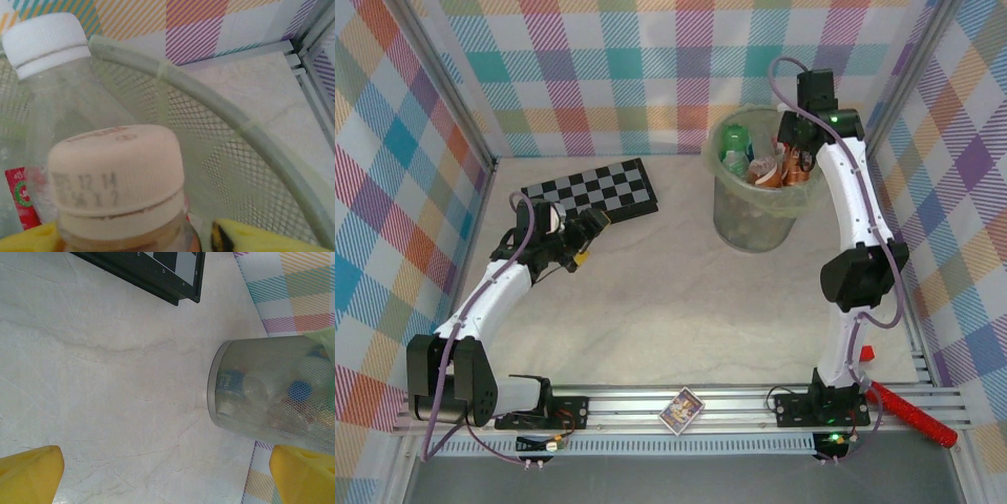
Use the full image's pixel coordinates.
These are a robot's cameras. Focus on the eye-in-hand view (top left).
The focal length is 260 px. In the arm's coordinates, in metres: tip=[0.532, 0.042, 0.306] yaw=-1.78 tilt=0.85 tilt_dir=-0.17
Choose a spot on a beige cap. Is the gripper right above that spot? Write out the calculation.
Beige cap: pixel (117, 173)
Spot straight below the gripper: (144, 232)
Gap right in the image ≈ -0.004 m
Gap up in the image ≈ 0.010 m
Image right, in the arm's axes = (cos(yaw), sin(yaw)) = (cos(-1.78), sin(-1.78)) = (-0.208, -0.978)
Image up, in the arm's axes = (-sin(yaw), cos(yaw)) = (0.978, -0.208)
Move = gap right × image right + gap up × image up = -0.004 × (-0.208, -0.978) + 0.010 × (0.978, -0.208) = (0.011, 0.002) m
New position = tip + move = (0.532, 0.042) + (0.011, 0.002) = (0.543, 0.044) m
Distance to move = √(0.011² + 0.002²) = 0.011 m
Lined up (within 0.02 m)? 0.011 < 0.02, so yes
